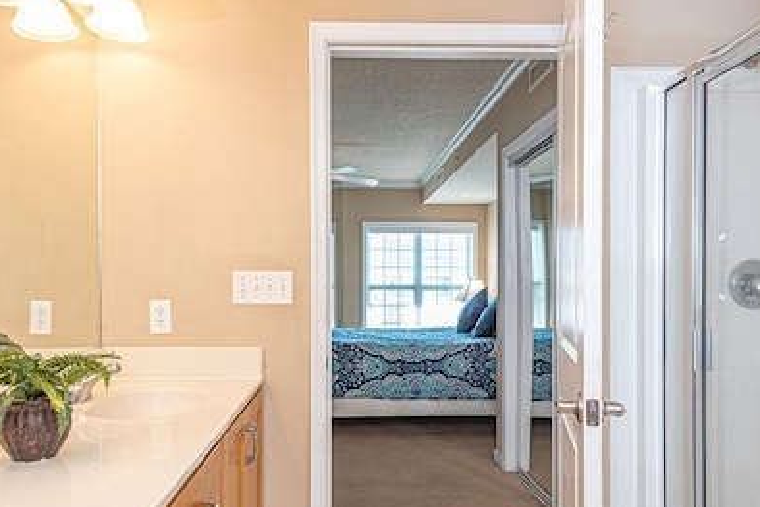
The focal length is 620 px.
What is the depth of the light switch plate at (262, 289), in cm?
214.6
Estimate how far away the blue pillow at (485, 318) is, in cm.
550.8
